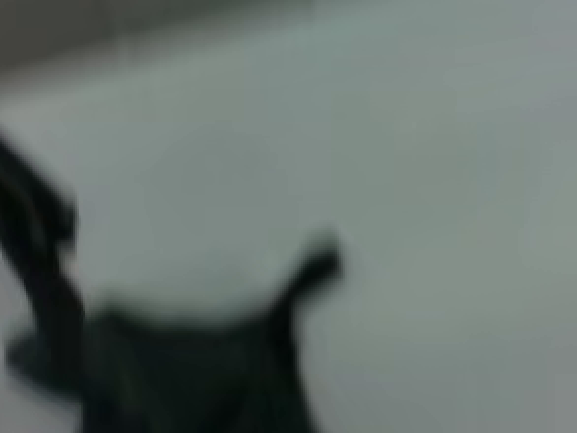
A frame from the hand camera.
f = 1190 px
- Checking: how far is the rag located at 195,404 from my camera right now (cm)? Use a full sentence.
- The camera is separated from the rag located at 195,404 by 40.3 cm.
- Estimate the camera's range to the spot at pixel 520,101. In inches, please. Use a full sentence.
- The spot at pixel 520,101 has a depth from the camera of 22.0 in.
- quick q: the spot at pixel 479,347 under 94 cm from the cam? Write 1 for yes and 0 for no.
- 1
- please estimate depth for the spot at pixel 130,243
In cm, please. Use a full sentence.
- The spot at pixel 130,243 sits 52.8 cm from the camera.
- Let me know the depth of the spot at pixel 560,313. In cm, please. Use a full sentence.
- The estimated depth of the spot at pixel 560,313 from the camera is 44.4 cm.
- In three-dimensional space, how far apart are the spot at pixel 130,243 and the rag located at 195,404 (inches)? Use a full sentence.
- The distance separating the spot at pixel 130,243 and the rag located at 195,404 is roughly 5.5 in.
